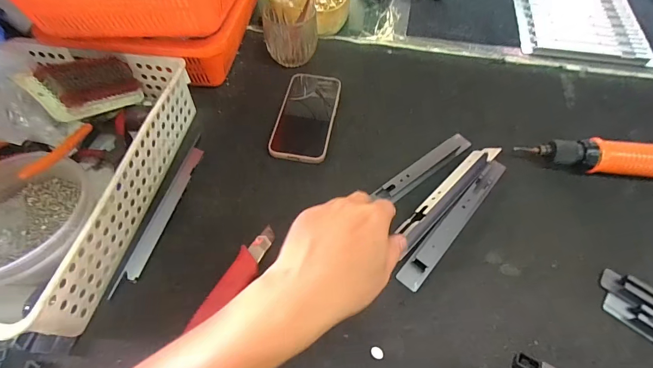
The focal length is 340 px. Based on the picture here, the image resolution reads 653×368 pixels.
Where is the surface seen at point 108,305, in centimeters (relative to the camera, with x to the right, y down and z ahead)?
(-22.1, 12.3, 34.3)

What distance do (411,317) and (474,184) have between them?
18.1 centimetres

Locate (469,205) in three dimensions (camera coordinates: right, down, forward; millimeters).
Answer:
(172, 26, 407)

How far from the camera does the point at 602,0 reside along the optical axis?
63.4 centimetres

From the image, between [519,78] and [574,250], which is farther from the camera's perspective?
[519,78]

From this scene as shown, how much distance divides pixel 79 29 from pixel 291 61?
27.3 centimetres

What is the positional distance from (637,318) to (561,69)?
0.395 metres

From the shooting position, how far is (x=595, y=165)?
0.424m

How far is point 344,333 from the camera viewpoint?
0.340 metres

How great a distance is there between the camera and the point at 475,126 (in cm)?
51.3

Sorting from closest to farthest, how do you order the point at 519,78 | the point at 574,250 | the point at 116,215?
the point at 116,215, the point at 574,250, the point at 519,78

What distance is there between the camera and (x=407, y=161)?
0.491 meters

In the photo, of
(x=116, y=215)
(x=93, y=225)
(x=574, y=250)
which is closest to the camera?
(x=93, y=225)

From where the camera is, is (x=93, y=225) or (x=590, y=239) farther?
(x=590, y=239)

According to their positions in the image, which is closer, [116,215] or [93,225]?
[93,225]

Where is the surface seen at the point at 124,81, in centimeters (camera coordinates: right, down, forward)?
(-27.1, -13.7, 45.3)

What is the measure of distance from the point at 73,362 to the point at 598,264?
21.98 inches

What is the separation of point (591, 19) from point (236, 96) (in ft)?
2.090

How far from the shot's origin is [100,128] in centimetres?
46.5

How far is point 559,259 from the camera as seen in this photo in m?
0.385

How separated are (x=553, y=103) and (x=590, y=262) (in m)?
0.255

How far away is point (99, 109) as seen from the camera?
407 millimetres

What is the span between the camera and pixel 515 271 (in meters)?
0.377
